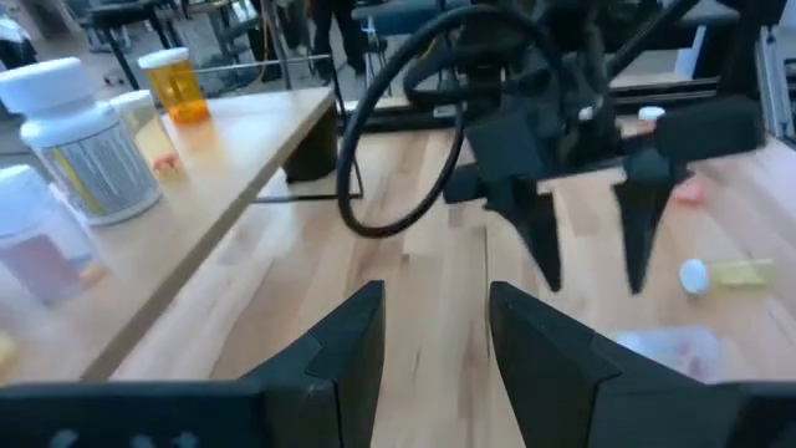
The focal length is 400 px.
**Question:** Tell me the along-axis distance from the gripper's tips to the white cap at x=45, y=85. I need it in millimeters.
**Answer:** Close to 129 mm.

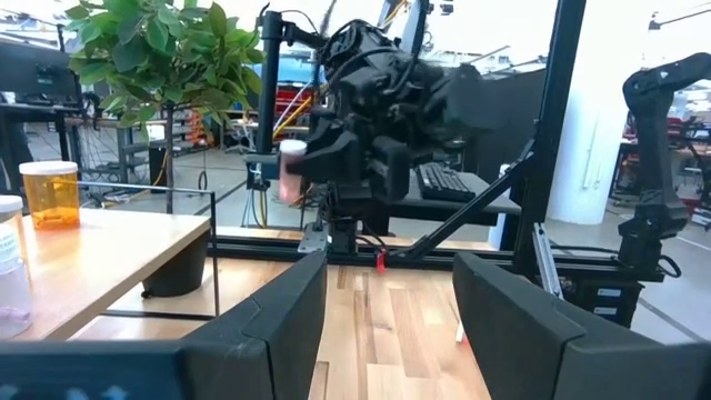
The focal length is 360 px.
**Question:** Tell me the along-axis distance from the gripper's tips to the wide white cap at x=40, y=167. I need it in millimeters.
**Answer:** Close to 253 mm.

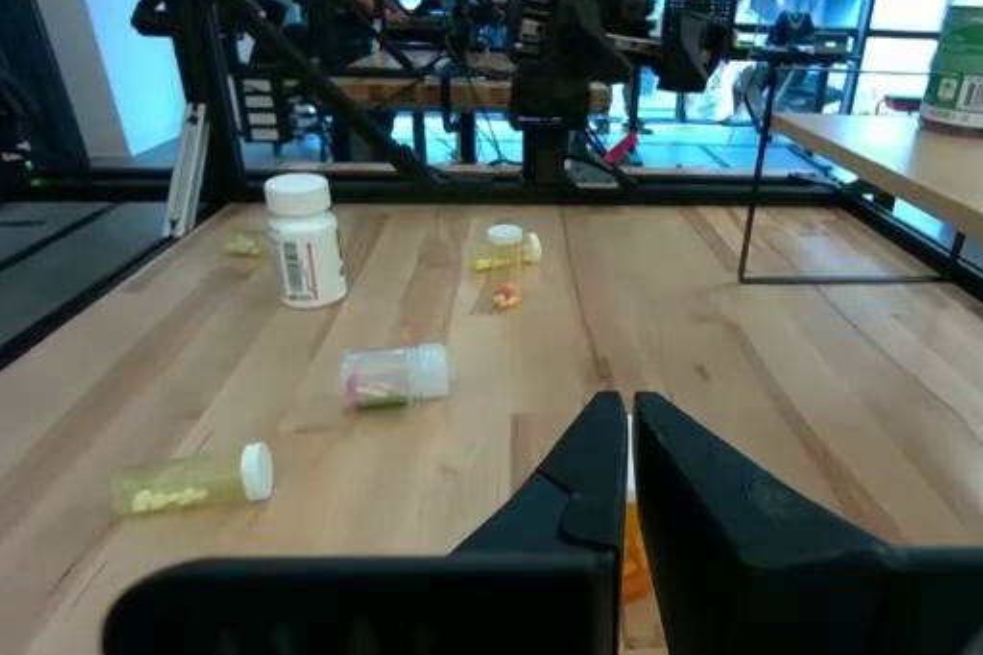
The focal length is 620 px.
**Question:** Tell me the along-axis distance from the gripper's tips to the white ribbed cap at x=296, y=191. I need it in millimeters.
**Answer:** Close to 352 mm.

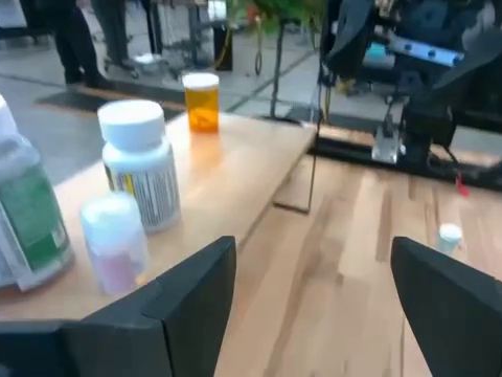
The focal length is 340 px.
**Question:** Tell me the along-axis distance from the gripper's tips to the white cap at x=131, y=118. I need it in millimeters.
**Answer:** Close to 139 mm.

